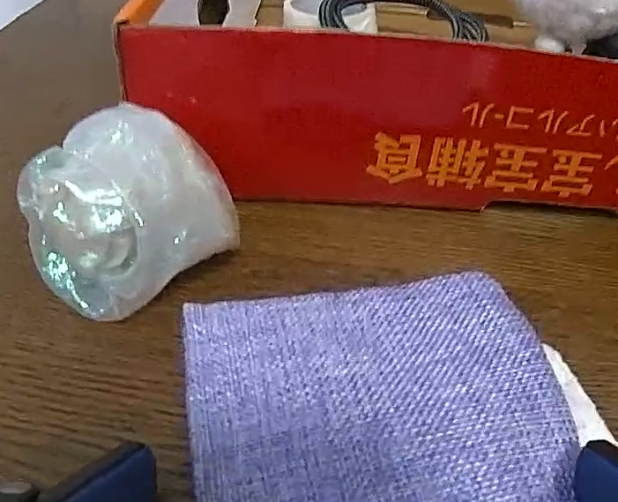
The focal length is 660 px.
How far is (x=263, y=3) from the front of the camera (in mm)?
414

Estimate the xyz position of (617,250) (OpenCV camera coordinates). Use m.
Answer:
(0.118, -0.001, 0.234)

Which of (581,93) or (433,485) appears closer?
(433,485)

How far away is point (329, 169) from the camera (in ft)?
0.778

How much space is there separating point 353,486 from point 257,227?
0.118 meters

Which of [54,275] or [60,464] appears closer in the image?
[60,464]

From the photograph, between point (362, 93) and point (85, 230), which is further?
point (362, 93)

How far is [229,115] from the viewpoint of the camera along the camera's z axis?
0.731 ft

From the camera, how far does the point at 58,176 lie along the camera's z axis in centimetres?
17.9

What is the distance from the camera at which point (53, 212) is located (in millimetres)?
178

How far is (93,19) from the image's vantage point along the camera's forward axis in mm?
414

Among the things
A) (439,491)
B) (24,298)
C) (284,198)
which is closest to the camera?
(439,491)

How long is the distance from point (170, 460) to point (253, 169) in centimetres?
11.3

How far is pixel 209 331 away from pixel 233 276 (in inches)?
1.27

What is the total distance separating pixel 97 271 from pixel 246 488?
0.078 m

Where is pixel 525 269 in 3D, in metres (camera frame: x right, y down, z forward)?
(0.076, 0.006, 0.223)

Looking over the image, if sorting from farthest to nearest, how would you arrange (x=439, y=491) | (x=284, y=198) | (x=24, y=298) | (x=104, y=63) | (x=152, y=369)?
(x=104, y=63)
(x=284, y=198)
(x=24, y=298)
(x=152, y=369)
(x=439, y=491)

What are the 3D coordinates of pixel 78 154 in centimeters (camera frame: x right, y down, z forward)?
(-6.7, -2.8, 18.2)

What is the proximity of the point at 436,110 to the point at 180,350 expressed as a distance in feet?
0.376

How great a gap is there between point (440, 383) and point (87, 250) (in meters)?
0.103

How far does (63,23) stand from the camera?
411 mm

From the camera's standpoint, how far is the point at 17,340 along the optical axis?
7.67 inches

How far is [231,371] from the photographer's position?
175 millimetres
